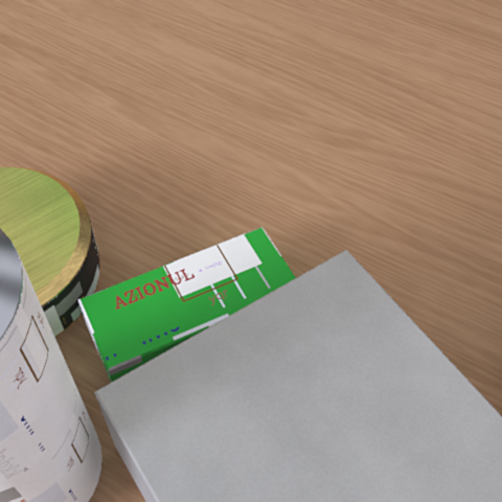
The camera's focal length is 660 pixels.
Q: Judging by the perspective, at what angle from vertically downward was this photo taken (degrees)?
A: ~36 deg
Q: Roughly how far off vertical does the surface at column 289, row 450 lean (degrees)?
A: ~90 deg
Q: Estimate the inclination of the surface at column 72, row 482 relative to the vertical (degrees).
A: ~0 deg
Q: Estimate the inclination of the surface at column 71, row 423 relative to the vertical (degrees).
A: ~0 deg
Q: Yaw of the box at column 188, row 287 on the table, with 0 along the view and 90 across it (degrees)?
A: ~60 deg
